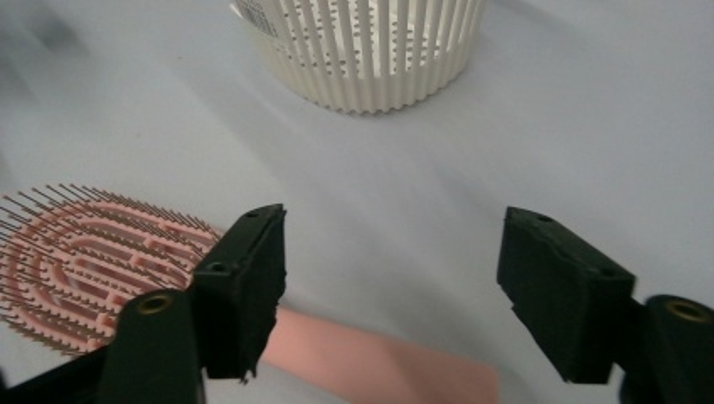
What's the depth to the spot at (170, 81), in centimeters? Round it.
Approximately 24 centimeters.

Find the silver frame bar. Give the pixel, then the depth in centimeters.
There isn't a silver frame bar in this view.

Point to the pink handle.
(379, 361)

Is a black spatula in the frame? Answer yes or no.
no

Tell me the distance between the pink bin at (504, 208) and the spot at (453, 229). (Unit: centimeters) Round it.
This photo doesn't show any pink bin.

